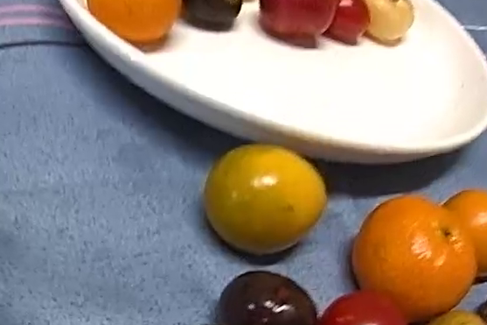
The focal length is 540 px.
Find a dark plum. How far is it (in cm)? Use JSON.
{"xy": [266, 313], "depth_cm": 15.2}
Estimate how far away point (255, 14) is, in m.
0.30
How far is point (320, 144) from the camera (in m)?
0.19
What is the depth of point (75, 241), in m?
0.18
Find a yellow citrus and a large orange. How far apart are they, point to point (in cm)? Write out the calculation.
Yellow citrus: at (261, 199), depth ~ 17.2 cm
Large orange: at (410, 256), depth ~ 16.6 cm
Offset across the image ~ 5.3 cm
Depth offset = 17.2 - 16.6 = 0.6 cm
Distance = sqrt(offset across the image**2 + depth offset**2) = sqrt(5.3**2 + 0.6**2) = 5.3 cm
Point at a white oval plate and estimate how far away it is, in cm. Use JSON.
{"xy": [366, 107], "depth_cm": 26.3}
